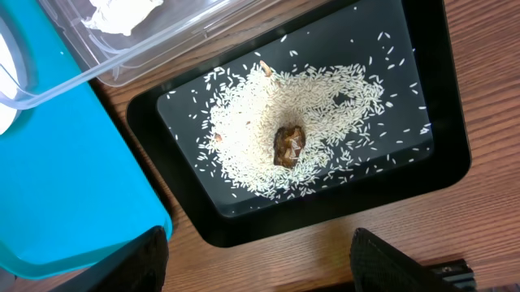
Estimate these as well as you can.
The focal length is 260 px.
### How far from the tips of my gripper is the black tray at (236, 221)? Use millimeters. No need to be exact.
Approximately 236 millimetres

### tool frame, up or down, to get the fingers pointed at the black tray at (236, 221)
Down

